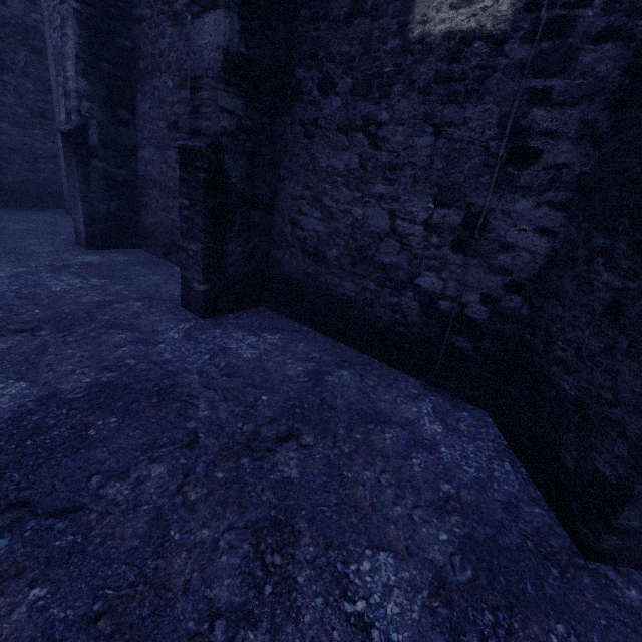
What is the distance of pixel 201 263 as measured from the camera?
14.6 ft

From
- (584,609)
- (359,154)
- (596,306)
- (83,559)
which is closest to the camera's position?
(83,559)

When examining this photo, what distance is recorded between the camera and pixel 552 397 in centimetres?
279

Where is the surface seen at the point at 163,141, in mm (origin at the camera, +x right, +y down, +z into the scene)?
(-3159, -3580, 6418)

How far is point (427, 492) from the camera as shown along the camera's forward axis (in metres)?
2.54

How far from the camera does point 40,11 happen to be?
8945mm

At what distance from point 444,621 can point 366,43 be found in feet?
17.1

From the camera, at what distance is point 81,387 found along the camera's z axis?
2971 mm

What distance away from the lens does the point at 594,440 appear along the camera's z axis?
2.32 metres

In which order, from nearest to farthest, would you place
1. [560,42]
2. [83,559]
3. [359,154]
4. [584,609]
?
[83,559]
[584,609]
[560,42]
[359,154]

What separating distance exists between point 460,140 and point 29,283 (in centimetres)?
623

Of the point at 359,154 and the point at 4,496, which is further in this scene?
the point at 359,154

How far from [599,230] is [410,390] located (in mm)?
2360

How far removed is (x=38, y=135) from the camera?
9.78 meters

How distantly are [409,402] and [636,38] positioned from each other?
11.9 ft

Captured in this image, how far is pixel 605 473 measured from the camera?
2.20 metres

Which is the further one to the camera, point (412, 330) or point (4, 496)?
point (412, 330)

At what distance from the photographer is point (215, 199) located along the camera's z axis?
4.21 metres

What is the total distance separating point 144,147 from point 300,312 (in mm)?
5211

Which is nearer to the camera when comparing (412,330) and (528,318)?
(528,318)

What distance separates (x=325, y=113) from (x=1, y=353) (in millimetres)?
4564

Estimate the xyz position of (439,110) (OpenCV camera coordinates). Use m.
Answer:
(1.26, -2.23, 3.40)

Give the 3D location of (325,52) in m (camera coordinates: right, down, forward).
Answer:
(0.06, -3.36, 4.02)
